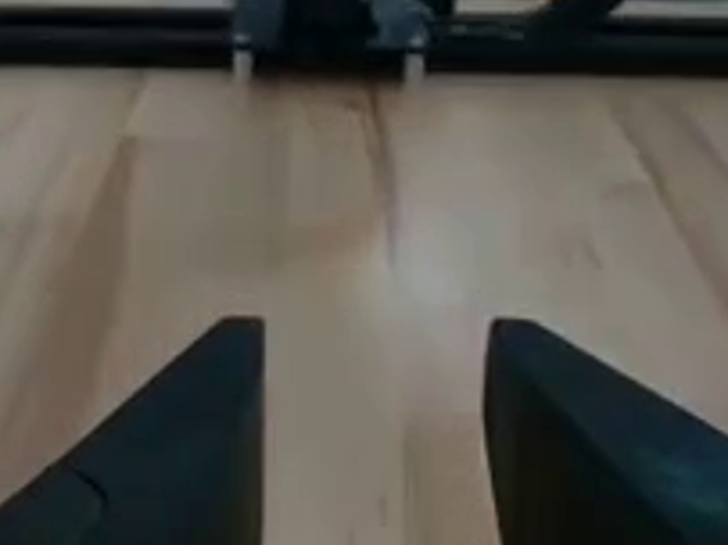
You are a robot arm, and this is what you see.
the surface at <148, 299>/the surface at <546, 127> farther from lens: The surface at <546, 127>.
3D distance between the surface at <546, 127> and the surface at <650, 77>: 12.7 cm.
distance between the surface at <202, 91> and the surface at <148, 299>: 25.9 cm.
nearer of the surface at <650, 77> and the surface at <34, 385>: The surface at <34, 385>.
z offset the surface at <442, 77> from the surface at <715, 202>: 15.4 cm.
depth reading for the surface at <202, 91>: 70.7 cm.
